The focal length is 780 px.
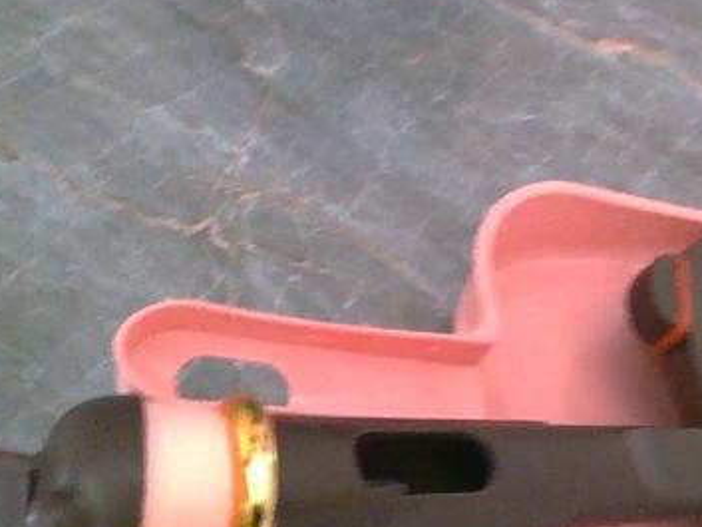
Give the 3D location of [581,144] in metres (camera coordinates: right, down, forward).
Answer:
(0.083, -0.043, 0.271)

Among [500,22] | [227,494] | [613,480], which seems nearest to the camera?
[227,494]

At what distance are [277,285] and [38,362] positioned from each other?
61mm

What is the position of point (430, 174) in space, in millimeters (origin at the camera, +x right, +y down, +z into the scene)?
(26, -29, 252)

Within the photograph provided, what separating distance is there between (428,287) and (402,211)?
2.8cm

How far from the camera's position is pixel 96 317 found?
207 millimetres

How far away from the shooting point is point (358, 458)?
13.2 centimetres

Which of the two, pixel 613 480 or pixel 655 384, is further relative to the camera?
pixel 655 384

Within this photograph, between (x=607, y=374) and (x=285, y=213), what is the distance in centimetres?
10.5

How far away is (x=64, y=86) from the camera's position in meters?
0.25

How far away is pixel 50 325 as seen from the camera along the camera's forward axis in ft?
0.67

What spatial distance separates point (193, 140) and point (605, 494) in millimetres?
160

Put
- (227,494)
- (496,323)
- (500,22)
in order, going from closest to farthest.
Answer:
(227,494)
(496,323)
(500,22)

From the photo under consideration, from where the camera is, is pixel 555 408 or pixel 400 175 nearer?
pixel 555 408

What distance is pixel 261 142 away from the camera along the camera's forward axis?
0.814 feet

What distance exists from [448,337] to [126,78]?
0.463 feet

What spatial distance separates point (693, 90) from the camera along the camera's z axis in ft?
0.98

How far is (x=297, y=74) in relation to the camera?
0.27m

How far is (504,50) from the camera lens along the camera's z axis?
0.961 feet

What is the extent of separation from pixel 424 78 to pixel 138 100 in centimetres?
9.5

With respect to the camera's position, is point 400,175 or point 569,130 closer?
point 400,175

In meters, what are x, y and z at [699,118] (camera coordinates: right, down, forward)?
(0.137, -0.057, 0.290)

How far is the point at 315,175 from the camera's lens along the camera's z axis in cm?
24.4
